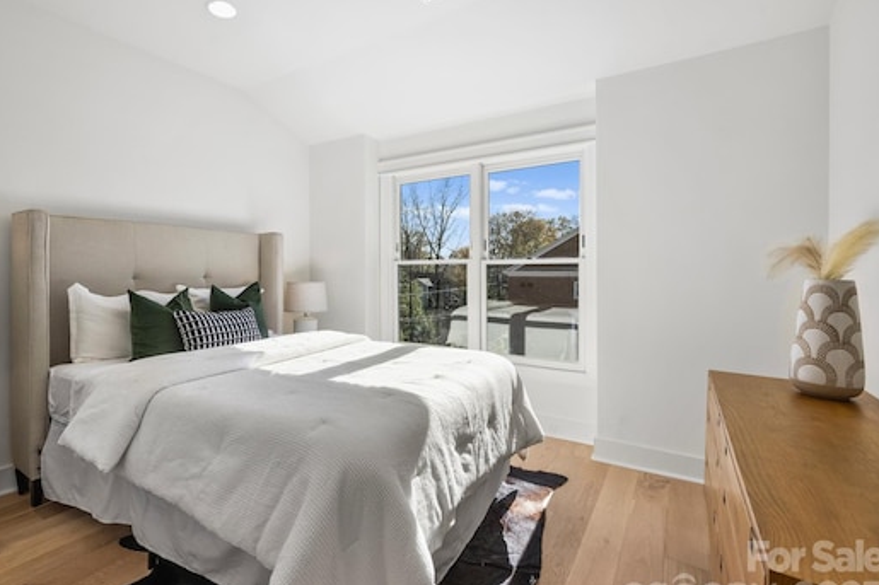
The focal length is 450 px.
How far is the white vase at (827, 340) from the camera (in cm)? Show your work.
Edge pixels: (829, 280), (829, 399)
Physical size ≈ 37.8 cm
Size in pixels = 399 - 280 = 119 px
Distance from the camera = focal length * physical size / size in pixels = 450 * 37.8 / 119 = 142.9 cm
